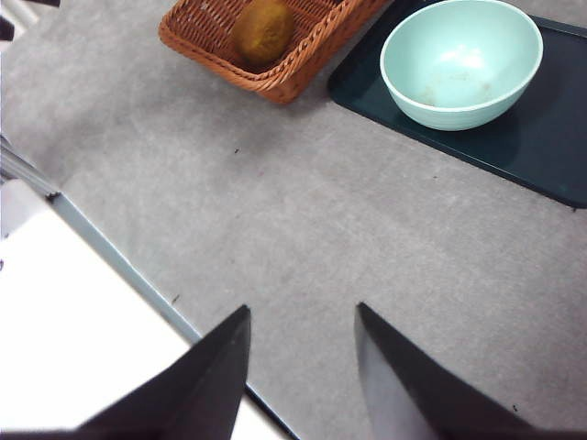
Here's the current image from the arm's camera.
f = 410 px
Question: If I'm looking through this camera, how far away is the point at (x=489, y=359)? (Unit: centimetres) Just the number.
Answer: 28.1

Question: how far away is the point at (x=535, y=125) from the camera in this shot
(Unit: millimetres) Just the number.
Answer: 344

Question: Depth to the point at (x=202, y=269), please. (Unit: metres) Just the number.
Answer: 0.376

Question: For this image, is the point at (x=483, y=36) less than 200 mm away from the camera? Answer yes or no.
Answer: no

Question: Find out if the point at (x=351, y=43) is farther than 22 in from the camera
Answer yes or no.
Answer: no

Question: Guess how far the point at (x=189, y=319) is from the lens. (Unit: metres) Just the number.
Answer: 0.358

